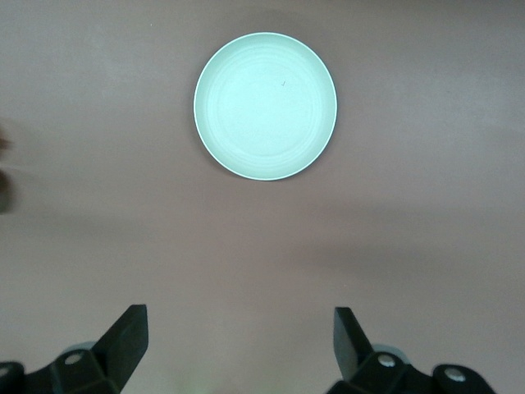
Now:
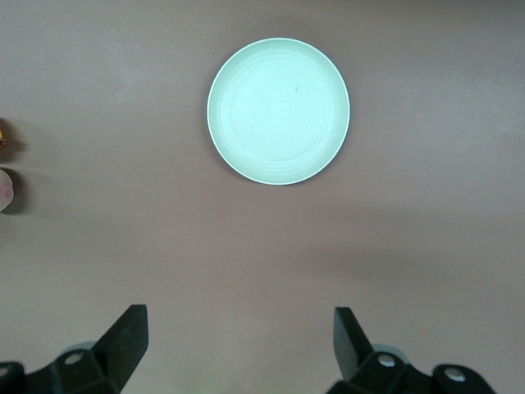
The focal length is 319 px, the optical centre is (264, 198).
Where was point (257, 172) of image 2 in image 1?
[246, 168]
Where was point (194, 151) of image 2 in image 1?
[182, 147]
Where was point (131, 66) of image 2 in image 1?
[116, 62]
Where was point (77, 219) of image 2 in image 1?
[64, 217]
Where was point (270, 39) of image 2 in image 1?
[256, 34]
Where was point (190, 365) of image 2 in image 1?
[182, 362]
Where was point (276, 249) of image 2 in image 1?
[266, 245]
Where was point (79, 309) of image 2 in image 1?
[68, 308]
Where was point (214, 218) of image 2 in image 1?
[203, 215]
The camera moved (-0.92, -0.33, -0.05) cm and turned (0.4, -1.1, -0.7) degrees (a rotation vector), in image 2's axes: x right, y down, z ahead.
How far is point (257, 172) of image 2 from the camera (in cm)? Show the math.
In image 1: (246, 168)
Lens distortion: small
Without the rotation = (246, 168) rotated by (-0.4, 1.1, 0.7) degrees = (253, 170)
Shift in x = 253 - 257 = -4 px, too small to triangulate
Depth ~ 53.1 cm
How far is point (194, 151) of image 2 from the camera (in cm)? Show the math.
In image 1: (182, 147)
Lens distortion: small
Without the rotation = (182, 147) rotated by (-0.4, 1.1, 0.7) degrees = (189, 149)
Shift in x = 189 - 194 = -5 px, too small to triangulate
Depth ~ 53.6 cm
